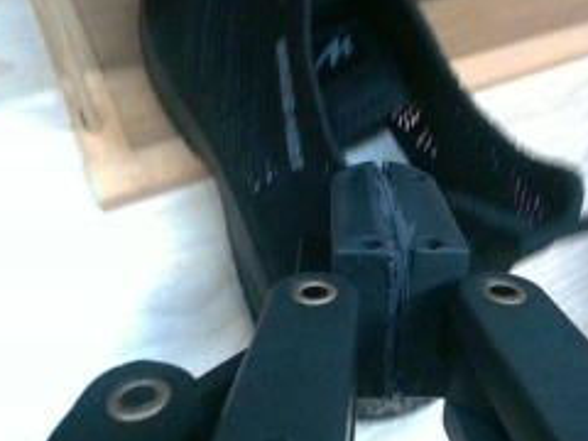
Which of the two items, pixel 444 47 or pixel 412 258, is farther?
pixel 444 47

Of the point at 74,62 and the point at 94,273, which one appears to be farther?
the point at 74,62

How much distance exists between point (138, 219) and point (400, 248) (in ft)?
0.58

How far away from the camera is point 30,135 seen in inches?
10.05

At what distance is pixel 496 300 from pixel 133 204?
0.647 ft

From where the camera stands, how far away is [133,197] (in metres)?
0.24

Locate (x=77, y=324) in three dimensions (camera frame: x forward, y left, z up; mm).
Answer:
(214, 84, -40)

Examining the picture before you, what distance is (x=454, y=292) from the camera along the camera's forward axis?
3.05 inches

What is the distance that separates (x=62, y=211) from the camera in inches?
9.35

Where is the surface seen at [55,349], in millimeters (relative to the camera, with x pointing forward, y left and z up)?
(209, 90, -48)

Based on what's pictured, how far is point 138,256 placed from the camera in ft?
0.76

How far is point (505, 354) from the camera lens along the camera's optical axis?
62 mm

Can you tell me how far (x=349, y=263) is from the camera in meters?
0.08

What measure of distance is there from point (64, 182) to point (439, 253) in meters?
0.21

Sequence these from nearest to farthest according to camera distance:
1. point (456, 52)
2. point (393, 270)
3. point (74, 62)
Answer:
point (393, 270) < point (74, 62) < point (456, 52)

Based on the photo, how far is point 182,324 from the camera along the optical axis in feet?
0.71

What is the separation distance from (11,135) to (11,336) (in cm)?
9.8

